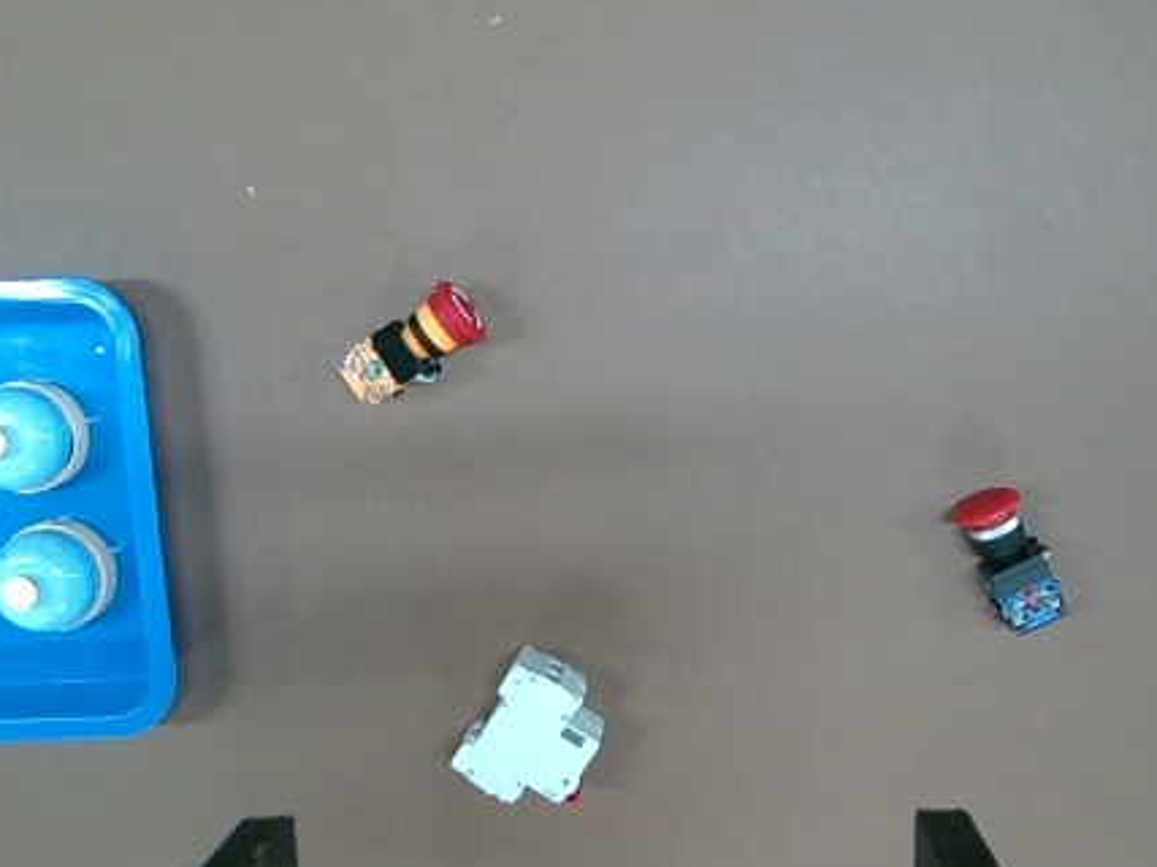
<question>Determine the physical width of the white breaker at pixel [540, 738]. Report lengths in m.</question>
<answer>0.060 m</answer>
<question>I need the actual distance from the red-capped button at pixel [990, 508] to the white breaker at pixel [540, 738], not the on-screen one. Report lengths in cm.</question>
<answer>28.2 cm</answer>
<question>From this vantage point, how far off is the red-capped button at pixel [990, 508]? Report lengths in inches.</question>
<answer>22.5 in</answer>
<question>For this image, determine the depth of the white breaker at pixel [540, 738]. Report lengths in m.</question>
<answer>0.594 m</answer>
